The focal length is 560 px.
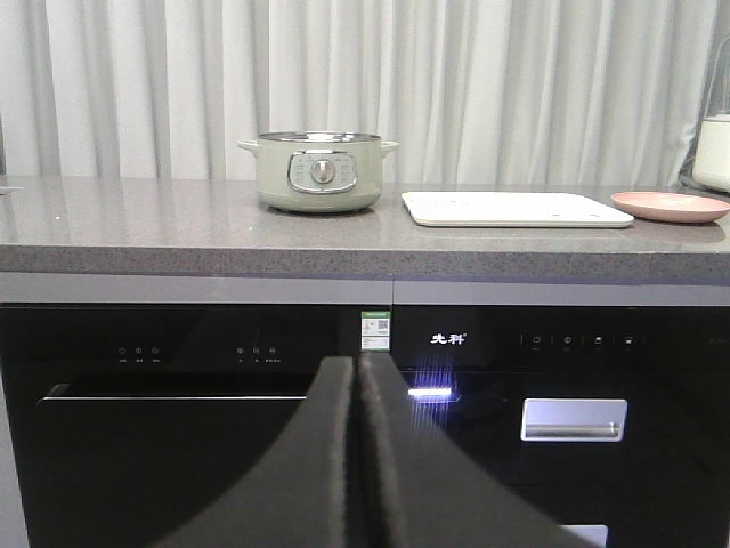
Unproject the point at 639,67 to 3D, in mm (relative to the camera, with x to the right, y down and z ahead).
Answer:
(686, -436, 1362)

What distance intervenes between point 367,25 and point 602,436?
0.998 meters

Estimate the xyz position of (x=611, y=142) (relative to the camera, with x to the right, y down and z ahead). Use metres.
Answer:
(0.646, -0.269, 1.416)

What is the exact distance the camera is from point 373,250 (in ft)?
2.509

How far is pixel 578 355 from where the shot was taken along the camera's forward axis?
0.872 m

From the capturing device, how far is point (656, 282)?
835 mm

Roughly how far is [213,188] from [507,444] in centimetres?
79.1

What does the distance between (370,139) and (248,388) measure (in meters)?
0.520

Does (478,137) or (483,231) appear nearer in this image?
(483,231)

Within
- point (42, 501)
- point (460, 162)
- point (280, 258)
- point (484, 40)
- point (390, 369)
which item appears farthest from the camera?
point (460, 162)

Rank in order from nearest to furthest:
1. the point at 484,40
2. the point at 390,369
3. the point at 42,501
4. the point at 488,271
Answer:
the point at 390,369 → the point at 488,271 → the point at 42,501 → the point at 484,40

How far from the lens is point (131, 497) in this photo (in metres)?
0.865

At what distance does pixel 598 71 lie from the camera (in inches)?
52.97

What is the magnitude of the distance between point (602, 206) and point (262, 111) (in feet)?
2.633

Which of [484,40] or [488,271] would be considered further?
[484,40]

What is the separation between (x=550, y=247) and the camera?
2.742 feet

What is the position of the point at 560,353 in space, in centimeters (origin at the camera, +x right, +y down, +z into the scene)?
(32.0, 15.8, 87.1)

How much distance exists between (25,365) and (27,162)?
29.86 inches

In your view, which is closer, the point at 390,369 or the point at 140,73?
the point at 390,369

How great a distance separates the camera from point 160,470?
851 millimetres

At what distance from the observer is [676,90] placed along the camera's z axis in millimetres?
1380

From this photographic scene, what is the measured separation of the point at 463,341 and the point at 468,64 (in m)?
0.776

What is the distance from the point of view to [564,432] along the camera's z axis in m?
0.907
